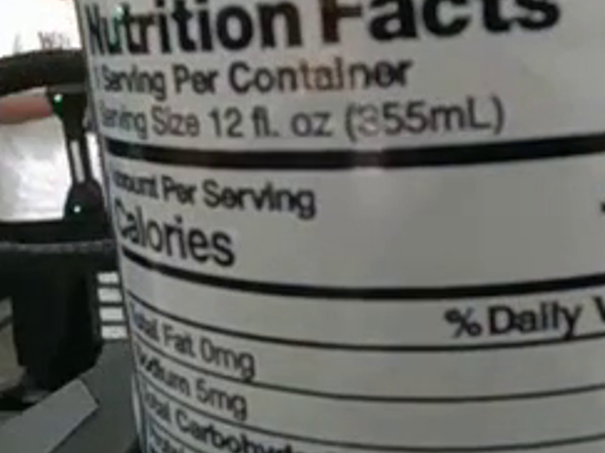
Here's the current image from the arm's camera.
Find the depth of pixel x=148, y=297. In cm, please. Looks like 6.1 cm.
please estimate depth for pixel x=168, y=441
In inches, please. Roughly 2.5 in from the viewpoint.
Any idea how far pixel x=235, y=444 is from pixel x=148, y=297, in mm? Estimated: 12 mm.
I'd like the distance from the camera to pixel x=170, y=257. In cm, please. The depth is 5.7 cm.
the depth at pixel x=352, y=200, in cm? 4.9 cm, roughly.
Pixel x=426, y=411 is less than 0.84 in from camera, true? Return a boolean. False
